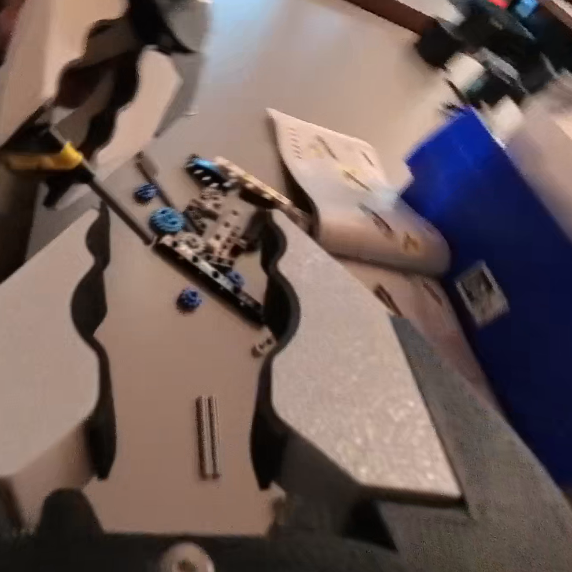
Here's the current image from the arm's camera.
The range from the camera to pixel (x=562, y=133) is thirty-five centimetres.
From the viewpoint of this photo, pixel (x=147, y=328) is twenty-five centimetres away.
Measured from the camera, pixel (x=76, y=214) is twenty-six centimetres away.
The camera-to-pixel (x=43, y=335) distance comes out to eight centimetres.
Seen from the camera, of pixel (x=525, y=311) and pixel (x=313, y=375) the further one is pixel (x=525, y=311).
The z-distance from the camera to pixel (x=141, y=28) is twenty-one centimetres.
